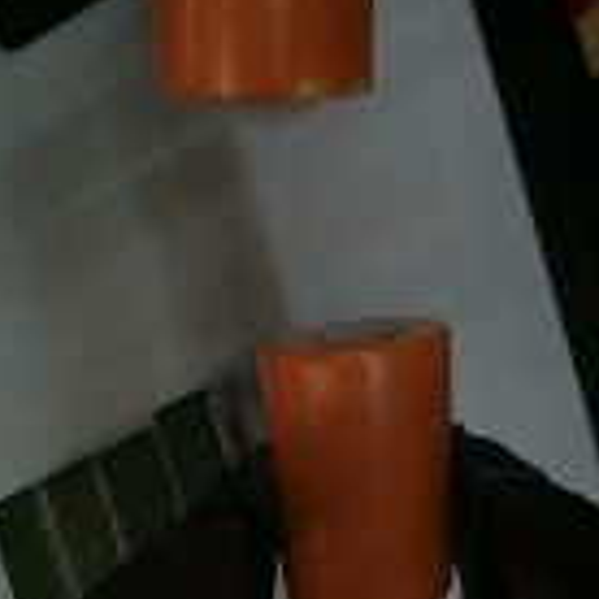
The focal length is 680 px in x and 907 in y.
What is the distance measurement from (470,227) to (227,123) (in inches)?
3.75

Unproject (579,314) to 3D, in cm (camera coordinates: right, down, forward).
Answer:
(10.2, 0.4, 24.5)

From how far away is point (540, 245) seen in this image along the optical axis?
0.248 metres

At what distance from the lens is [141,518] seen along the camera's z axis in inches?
9.25

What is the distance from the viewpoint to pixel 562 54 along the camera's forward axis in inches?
9.84

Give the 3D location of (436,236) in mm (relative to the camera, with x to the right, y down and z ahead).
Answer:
(50, -17, 252)

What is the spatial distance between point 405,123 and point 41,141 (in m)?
0.141

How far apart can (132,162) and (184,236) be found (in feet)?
0.097

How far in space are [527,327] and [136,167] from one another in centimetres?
15.4

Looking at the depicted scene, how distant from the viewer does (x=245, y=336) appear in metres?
0.260

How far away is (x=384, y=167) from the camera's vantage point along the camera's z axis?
0.256m

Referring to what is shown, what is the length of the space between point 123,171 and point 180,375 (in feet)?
0.205

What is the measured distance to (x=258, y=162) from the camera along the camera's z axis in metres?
0.262

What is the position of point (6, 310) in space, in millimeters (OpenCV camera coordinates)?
(-115, 4, 273)

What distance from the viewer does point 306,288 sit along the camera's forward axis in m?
0.258

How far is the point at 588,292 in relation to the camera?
24.5 cm

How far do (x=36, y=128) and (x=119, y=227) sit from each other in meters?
0.045

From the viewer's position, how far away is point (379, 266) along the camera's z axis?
0.255m
